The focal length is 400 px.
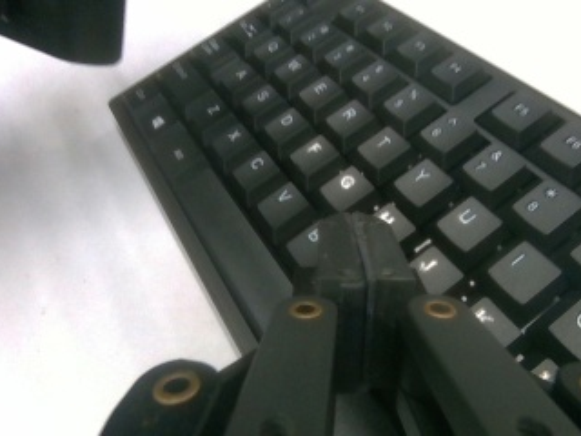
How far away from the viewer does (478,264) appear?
0.105m

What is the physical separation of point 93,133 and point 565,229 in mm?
208

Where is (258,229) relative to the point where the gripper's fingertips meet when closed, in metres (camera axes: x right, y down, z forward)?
(-0.026, -0.003, 0.022)

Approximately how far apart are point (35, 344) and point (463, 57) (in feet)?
0.623

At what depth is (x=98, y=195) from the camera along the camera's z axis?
18.3cm

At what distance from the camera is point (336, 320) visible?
6.6 centimetres

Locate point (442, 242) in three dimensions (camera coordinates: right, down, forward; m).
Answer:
(0.044, 0.007, 0.111)

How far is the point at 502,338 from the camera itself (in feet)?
0.303

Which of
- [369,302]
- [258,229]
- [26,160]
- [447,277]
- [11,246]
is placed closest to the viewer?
[369,302]

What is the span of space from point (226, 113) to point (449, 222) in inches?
3.84

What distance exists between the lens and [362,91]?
0.146 m

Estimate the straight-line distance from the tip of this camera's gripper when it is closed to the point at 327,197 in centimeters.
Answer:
2.0

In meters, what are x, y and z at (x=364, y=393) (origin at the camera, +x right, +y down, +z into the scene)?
(0.015, 0.036, 0.081)

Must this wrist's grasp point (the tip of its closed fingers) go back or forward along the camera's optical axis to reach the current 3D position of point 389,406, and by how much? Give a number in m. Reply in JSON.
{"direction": "back", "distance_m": 0.032}

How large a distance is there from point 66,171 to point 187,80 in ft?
0.247

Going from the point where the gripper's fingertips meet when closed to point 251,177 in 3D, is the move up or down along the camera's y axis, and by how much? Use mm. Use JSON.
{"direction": "up", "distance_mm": 21}

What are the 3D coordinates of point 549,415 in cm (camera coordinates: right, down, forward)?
(3.1, 2.3, 4.5)

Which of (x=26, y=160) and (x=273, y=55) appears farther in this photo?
(x=26, y=160)

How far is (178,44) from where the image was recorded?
0.230 meters

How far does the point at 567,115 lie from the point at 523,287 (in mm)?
62

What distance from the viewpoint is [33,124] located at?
22.3 centimetres

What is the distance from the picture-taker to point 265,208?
0.431 feet

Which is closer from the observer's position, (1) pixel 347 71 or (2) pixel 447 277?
(2) pixel 447 277

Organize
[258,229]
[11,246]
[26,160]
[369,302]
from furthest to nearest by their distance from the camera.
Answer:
1. [26,160]
2. [11,246]
3. [258,229]
4. [369,302]

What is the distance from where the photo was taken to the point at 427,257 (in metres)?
0.107

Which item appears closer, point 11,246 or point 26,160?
point 11,246
